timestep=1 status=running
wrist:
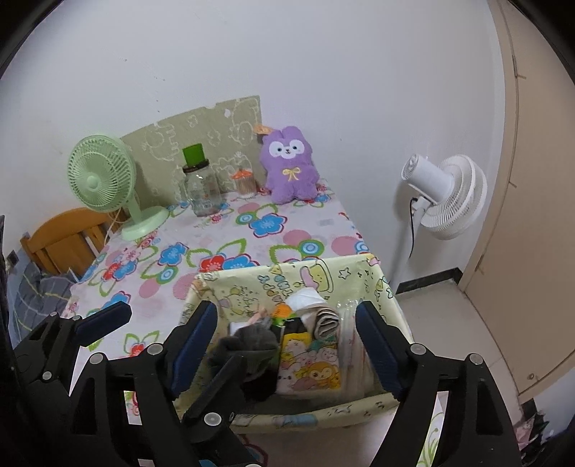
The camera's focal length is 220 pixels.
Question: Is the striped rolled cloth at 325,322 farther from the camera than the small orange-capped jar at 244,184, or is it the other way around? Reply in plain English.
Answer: The small orange-capped jar is the farther one.

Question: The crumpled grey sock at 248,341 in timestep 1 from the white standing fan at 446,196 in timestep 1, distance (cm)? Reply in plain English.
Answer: Roughly 65 centimetres in a straight line.

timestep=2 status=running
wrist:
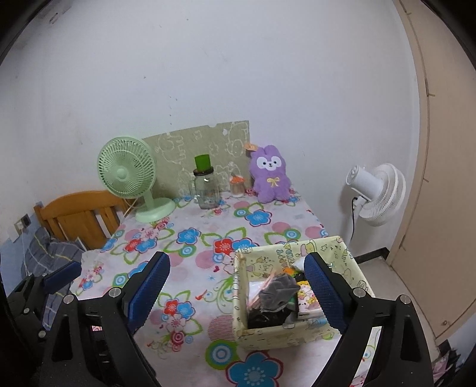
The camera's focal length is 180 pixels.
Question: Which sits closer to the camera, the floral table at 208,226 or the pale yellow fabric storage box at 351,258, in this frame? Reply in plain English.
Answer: Should be the pale yellow fabric storage box.

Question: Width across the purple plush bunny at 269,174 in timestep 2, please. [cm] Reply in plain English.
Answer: Probably around 13 centimetres.

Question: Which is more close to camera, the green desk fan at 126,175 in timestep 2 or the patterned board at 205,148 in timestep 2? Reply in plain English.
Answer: The nearer one is the green desk fan.

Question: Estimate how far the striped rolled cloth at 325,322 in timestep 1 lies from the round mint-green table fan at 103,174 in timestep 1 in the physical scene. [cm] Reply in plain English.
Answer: Looks like 55 centimetres.

